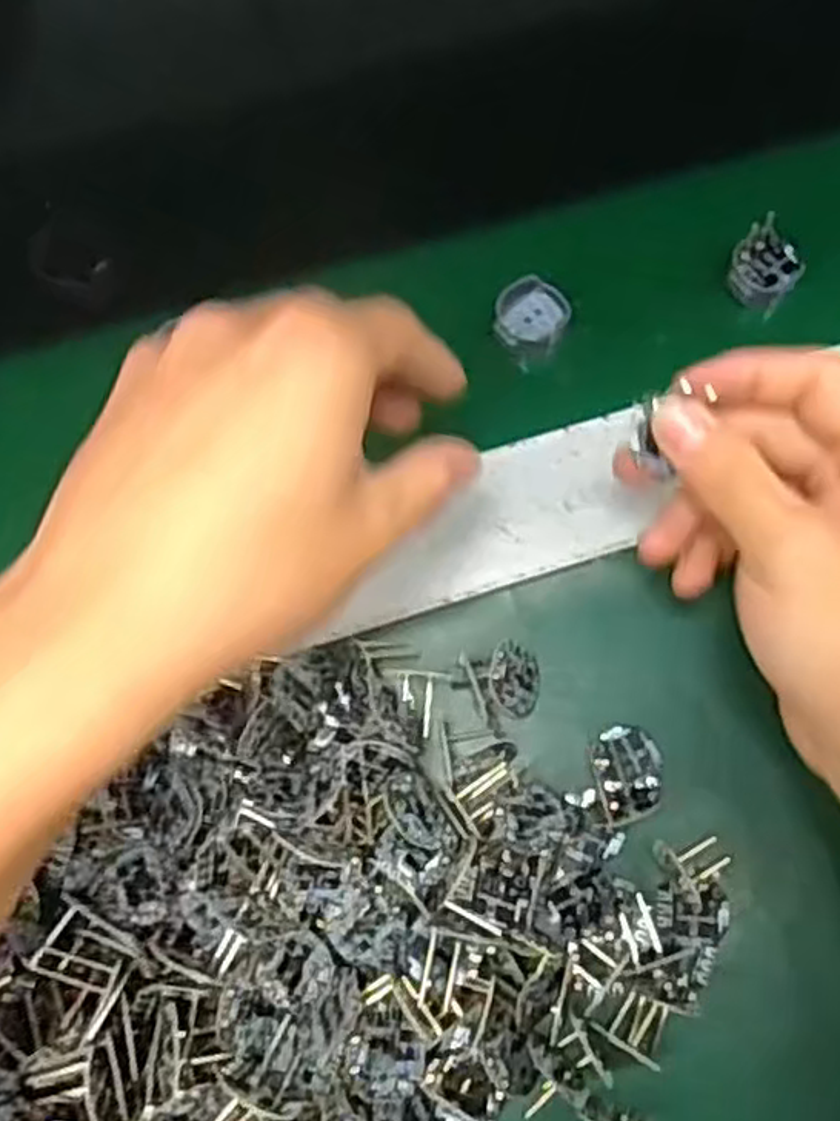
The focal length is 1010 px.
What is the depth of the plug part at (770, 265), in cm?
39.0
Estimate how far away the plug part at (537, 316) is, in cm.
38.5
